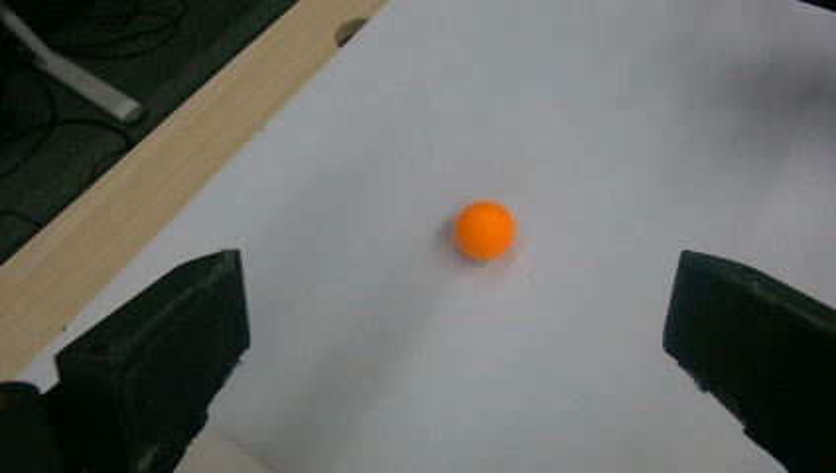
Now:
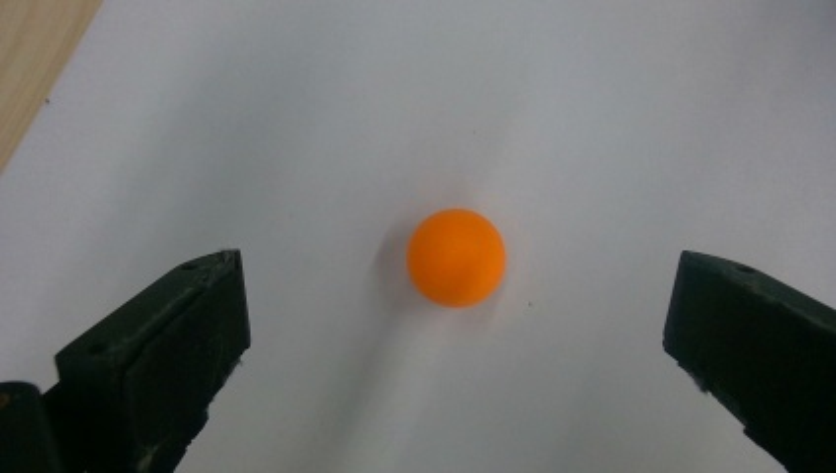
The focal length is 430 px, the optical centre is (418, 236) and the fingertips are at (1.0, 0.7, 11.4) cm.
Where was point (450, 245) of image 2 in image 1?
[478, 222]
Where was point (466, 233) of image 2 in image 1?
[490, 214]
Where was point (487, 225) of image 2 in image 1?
[504, 214]
